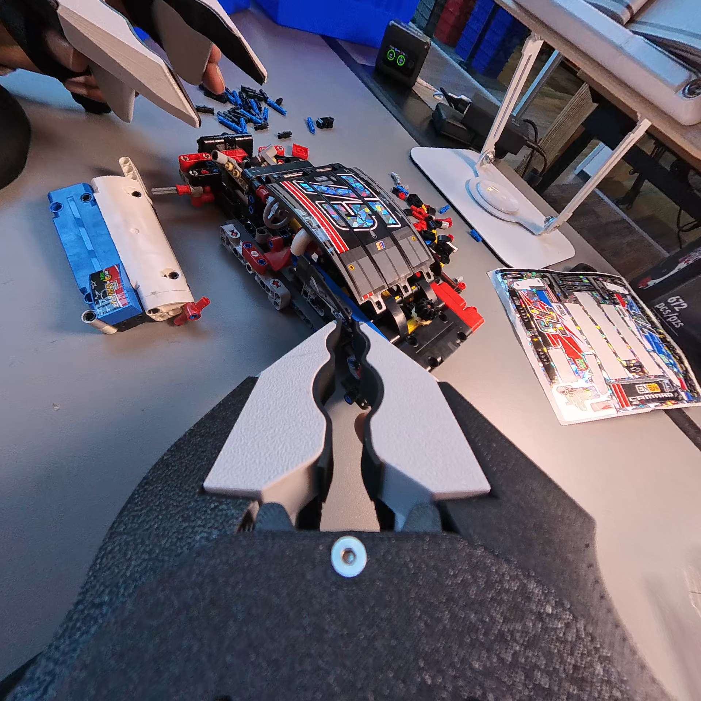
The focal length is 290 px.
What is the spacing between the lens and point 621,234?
2542 mm

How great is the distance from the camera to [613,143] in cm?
121.7

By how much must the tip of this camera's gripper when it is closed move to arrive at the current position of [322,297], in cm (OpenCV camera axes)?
(-1.5, -1.5, 0.9)

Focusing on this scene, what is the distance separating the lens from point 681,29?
19.9 cm

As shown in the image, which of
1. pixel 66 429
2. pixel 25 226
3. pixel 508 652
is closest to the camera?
pixel 508 652

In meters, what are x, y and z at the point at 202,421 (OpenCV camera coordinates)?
(-0.040, 0.019, 0.080)

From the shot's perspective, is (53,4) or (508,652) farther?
(53,4)

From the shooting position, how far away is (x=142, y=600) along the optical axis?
0.045 meters

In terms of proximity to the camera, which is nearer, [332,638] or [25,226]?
[332,638]

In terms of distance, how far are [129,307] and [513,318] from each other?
11.72 inches

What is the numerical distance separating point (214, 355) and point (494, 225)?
352mm

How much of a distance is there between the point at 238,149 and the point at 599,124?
170.3 cm

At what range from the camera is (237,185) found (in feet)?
0.677

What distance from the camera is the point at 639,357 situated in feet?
0.924

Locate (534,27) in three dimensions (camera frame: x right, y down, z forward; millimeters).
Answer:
(174, -305, 278)

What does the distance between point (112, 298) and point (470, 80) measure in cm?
478.1

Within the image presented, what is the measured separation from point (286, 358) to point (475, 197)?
1.236 feet

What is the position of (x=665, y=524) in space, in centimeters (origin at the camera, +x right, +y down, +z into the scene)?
(23.5, 13.0, 22.0)

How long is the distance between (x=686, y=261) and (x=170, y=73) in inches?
20.26

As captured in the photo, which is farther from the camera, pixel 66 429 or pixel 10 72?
pixel 10 72

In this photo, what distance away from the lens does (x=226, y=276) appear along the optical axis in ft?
0.665

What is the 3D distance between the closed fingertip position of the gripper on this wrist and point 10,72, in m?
0.339

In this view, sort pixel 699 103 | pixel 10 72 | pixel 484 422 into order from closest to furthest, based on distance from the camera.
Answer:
pixel 484 422 < pixel 699 103 < pixel 10 72

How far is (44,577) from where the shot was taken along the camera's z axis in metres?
0.110

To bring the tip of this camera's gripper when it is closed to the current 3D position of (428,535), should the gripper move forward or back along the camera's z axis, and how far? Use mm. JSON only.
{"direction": "back", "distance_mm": 100}

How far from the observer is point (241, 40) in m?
0.178

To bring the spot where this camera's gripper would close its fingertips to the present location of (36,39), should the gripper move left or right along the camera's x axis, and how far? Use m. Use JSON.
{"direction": "left", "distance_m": 0.179}
